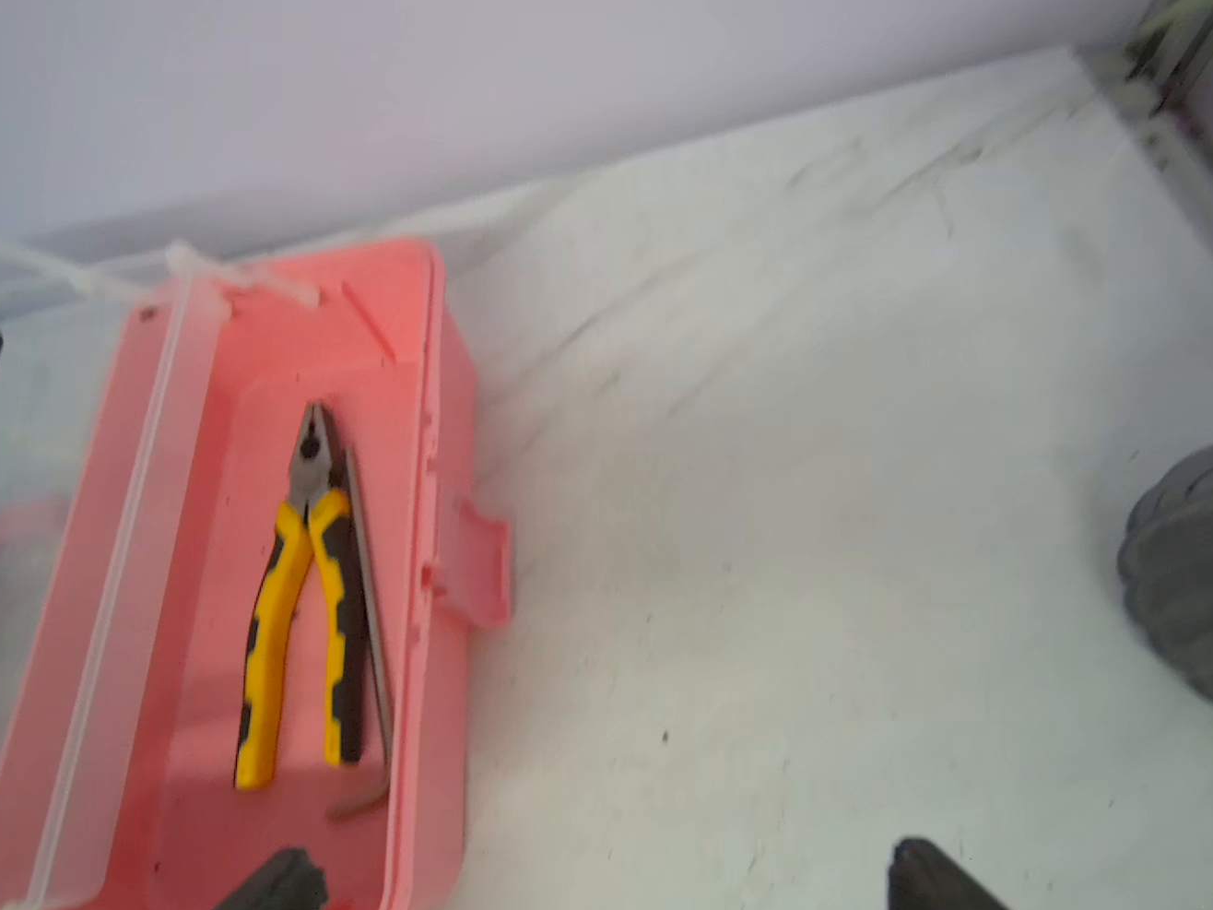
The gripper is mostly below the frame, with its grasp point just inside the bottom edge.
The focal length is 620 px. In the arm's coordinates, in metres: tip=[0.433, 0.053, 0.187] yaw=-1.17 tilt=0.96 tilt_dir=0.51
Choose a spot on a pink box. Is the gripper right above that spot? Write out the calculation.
Pink box: at (202, 750)
Where the gripper would land: (667, 884)
Error right in the image ≈ -0.211 m
Error up in the image ≈ 0.048 m
Image right, in the arm's axes = (cos(yaw), sin(yaw)) = (cos(-1.17), sin(-1.17)) = (0.390, -0.921)
Image up, in the arm's axes = (-sin(yaw), cos(yaw)) = (0.921, 0.390)
Move = error right × image right + error up × image up = -0.211 × (0.390, -0.921) + 0.048 × (0.921, 0.390) = (-0.038, 0.213) m
New position = tip + move = (0.433, 0.053) + (-0.038, 0.213) = (0.395, 0.266) m
Length of the move = √((-0.038)² + 0.213²) = 0.216 m
Lined up (within 0.02 m)? 0.216 ≥ 0.02, so no
